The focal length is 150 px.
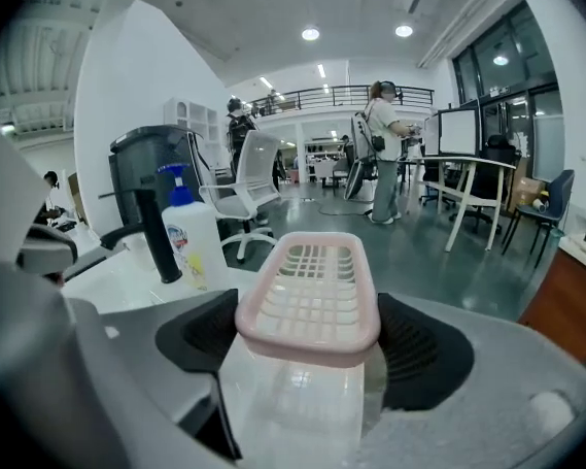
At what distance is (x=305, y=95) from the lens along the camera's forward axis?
14.496 ft

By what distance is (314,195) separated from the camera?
3210 millimetres

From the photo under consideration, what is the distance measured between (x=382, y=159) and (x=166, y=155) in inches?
65.74

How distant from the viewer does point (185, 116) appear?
1.702 meters

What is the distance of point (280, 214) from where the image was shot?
7.048 ft

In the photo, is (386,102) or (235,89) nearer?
(386,102)

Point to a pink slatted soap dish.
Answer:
(310, 283)

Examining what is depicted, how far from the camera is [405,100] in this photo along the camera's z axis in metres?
3.414

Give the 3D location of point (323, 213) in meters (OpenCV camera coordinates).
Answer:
(0.414, -0.276, 2.051)

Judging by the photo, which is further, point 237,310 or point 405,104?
point 405,104

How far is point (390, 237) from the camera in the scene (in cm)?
126.8

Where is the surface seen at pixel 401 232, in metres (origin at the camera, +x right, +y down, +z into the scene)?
(1.052, -0.003, 1.324)

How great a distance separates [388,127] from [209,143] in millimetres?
2698

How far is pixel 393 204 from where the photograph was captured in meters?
1.527

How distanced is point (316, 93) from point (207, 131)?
459.2cm

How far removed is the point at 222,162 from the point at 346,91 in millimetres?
4944

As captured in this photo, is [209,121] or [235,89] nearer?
[209,121]

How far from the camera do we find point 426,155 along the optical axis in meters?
1.264
